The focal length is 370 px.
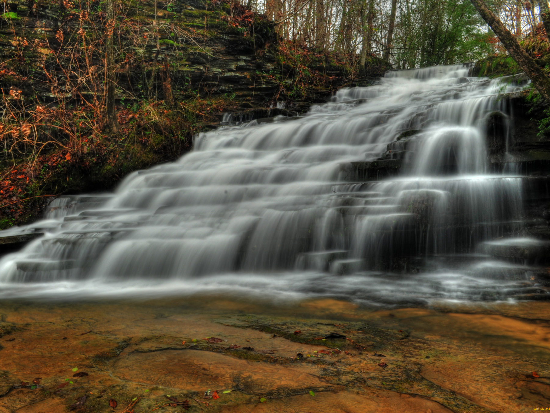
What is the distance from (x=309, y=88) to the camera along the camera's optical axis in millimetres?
14160

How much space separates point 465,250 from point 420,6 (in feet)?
60.5

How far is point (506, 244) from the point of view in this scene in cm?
516

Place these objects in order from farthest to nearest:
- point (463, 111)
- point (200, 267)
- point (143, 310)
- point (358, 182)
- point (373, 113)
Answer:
point (373, 113) → point (463, 111) → point (358, 182) → point (200, 267) → point (143, 310)

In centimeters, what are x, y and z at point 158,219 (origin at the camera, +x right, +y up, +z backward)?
(-220, -24, -697)

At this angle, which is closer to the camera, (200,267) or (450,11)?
(200,267)

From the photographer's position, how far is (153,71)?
37.6 ft

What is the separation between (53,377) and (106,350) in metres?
0.48

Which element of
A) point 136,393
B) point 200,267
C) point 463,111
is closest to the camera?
point 136,393

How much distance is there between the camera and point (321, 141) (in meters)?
9.74

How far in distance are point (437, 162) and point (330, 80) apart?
9.14m

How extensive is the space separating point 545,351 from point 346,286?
219 cm

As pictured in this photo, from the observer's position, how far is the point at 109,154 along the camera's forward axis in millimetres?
9337

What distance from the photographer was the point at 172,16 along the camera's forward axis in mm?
13004

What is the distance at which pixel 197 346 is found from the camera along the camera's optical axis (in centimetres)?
263

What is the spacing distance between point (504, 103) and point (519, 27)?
3219 mm

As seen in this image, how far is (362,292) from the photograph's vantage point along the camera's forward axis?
4.40 meters

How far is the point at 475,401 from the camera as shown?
1.99 m

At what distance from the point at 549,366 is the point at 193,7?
15.0 meters

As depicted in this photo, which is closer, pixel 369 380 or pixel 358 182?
pixel 369 380

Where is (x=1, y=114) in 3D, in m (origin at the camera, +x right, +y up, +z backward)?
(-7.06, 2.37, -9.43)

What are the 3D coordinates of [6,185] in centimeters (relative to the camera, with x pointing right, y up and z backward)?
(-616, 49, -837)

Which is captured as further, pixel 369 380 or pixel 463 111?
pixel 463 111
